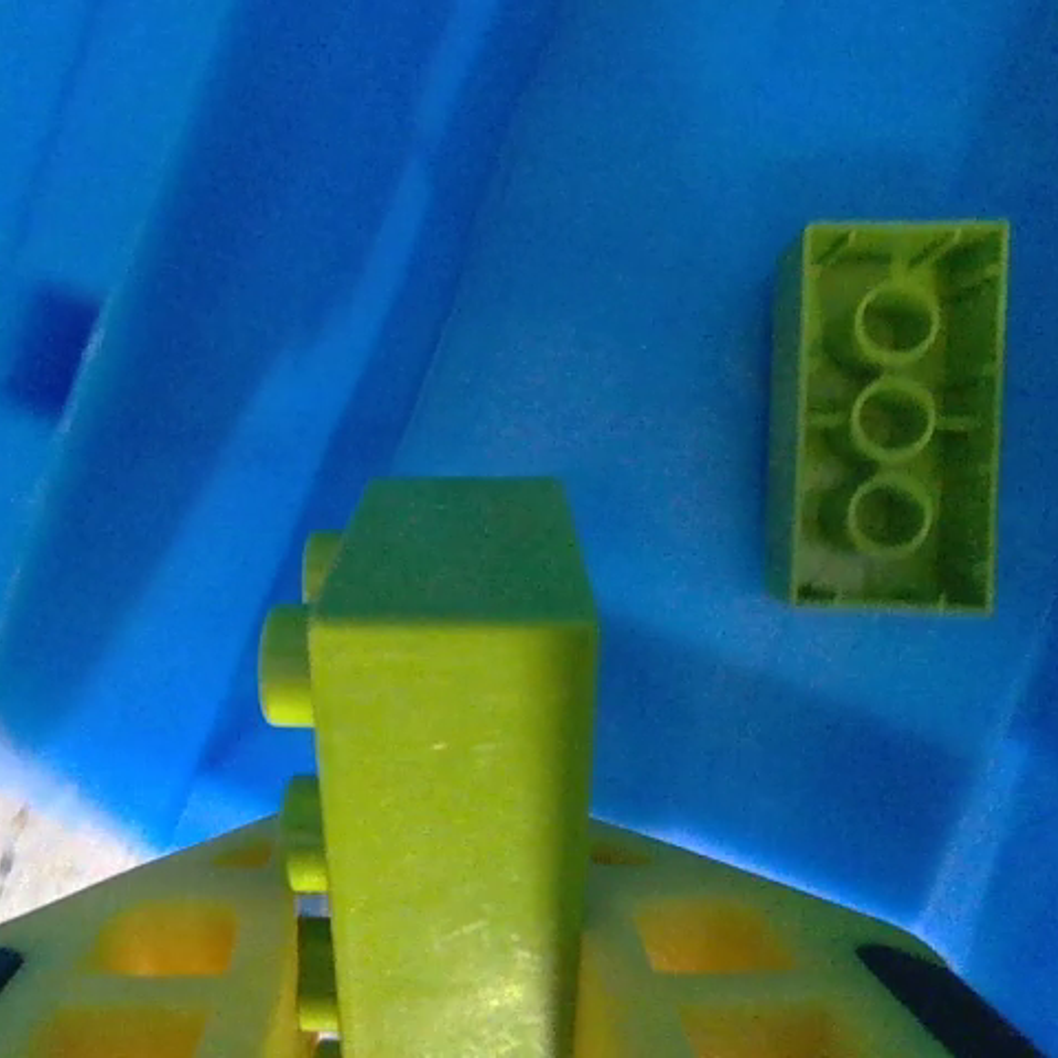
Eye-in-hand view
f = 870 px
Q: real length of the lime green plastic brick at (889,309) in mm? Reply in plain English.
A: It measures roughly 64 mm.
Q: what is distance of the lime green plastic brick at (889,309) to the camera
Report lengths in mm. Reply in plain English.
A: It's roughly 149 mm from the lens.
